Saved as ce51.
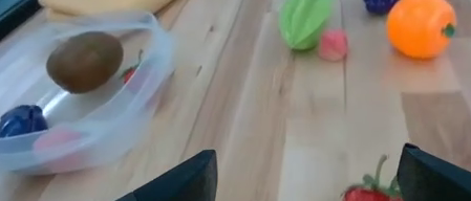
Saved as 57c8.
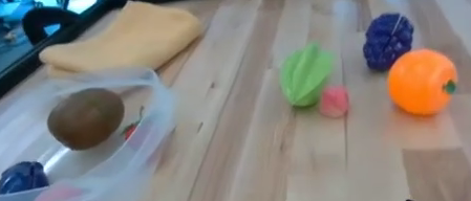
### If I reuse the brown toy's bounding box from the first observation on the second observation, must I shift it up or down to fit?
Down

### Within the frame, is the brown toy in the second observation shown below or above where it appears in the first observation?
Below

